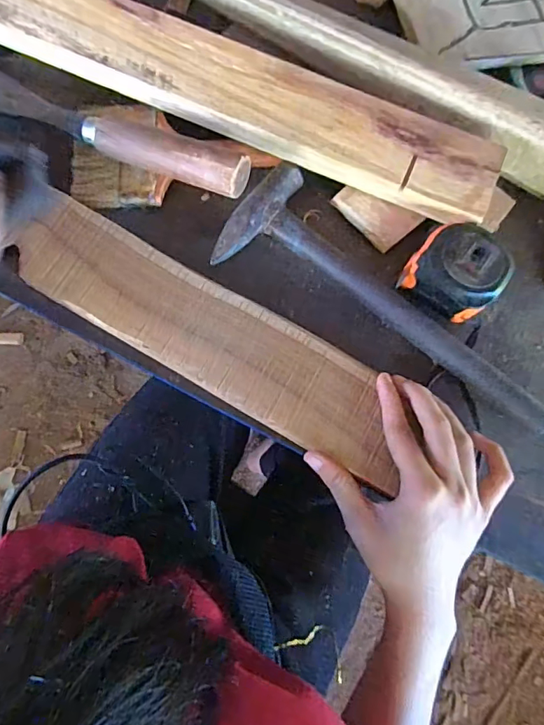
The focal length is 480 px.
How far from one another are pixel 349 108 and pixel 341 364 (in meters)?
0.187

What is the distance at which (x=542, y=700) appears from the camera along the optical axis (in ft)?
3.575

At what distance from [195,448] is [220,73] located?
38.5 centimetres

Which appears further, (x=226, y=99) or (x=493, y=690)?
(x=493, y=690)

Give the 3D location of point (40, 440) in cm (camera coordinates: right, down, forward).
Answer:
(-51.3, 17.1, 100.2)

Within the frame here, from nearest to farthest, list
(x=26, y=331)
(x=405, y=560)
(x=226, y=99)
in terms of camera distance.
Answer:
(x=405, y=560)
(x=226, y=99)
(x=26, y=331)

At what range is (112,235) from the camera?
13.69 inches

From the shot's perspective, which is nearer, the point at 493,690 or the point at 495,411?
the point at 495,411

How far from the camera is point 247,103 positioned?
13.94 inches

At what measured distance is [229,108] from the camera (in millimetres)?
354

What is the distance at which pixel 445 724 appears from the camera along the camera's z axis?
1035 mm

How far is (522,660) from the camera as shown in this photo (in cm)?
109.9

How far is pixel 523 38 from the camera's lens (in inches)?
17.45

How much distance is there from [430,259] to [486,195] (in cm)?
6.4

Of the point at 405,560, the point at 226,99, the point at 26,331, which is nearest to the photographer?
the point at 405,560

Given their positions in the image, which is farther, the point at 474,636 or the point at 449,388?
the point at 474,636

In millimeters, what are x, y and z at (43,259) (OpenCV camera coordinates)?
(-167, -75, 331)

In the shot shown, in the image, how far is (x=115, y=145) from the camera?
13.48 inches

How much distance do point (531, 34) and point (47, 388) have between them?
3.236ft

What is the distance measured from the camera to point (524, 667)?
3.602 ft

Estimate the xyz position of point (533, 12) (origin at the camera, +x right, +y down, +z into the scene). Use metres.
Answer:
(0.221, -0.305, 0.456)

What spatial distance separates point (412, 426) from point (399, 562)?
8.6 centimetres

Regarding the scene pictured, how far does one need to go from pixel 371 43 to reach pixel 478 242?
0.172 metres
